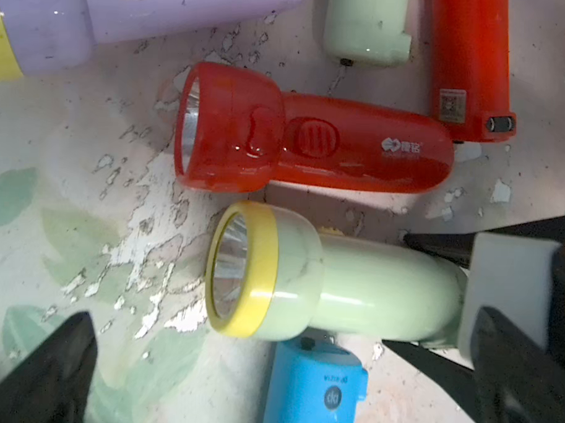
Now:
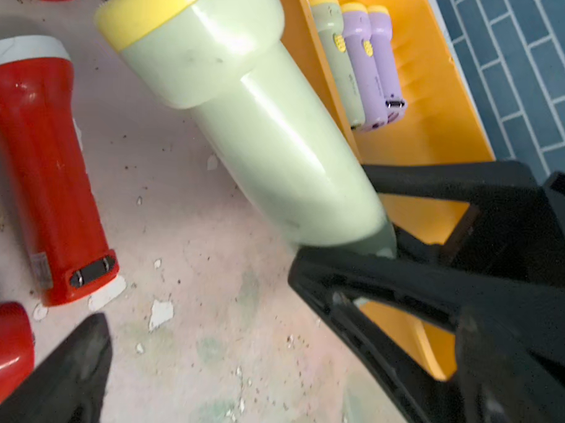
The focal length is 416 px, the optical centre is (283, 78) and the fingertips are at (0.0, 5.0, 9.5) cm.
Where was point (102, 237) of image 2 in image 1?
[506, 98]
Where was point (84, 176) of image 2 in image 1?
[505, 36]
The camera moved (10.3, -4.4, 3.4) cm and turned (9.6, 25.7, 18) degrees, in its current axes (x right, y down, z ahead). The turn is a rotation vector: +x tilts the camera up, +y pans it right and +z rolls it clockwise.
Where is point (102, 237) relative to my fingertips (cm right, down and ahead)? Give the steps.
In image 1: (506, 98)
Lens distortion: small
With the camera's turn undone = (506, 98) rotated by (-9.6, -25.7, -18) degrees = (311, 127)
Disparity in x = 311 − 102 = 209 px
Pixels from centre = 311 − 283 = 28 px
Depth = (focal length × move right − pixels from centre × move ahead) ÷ disparity = (416 × 10.3 − 28 × 3.4) ÷ 209 = (4284.8 − 95.2) ÷ 209 = 4189.6 ÷ 209 = 20.0 cm
Right of the camera ≈ -8.7 cm
Down from the camera ≈ 7.1 cm
From the fingertips = (right, down, depth) − fingertips = (-8.7, 7.1, 20.0) − (0.0, 5.0, 9.5) = (-8.7, 2.1, 10.5) cm
Would the fingertips close on that exact spot? no
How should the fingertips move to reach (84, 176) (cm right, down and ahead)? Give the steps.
In image 1: (505, 36)
Lens distortion: small
With the camera's turn undone = (505, 36) rotated by (-9.6, -25.7, -18) degrees = (292, 76)
Disparity in x = 292 − 84 = 208 px
Pixels from centre = 292 − 283 = 9 px
Depth = (focal length × move right − pixels from centre × move ahead) ÷ disparity = (416 × 10.3 − 9 × 3.4) ÷ 208 = (4284.8 − 30.6) ÷ 208 = 4254.2 ÷ 208 = 20.5 cm
Right of the camera ≈ -9.7 cm
Down from the camera ≈ 4.5 cm
From the fingertips = (right, down, depth) − fingertips = (-9.7, 4.5, 20.5) − (0.0, 5.0, 9.5) = (-9.7, -0.5, 11.0) cm
Would the fingertips close on that exact spot? no
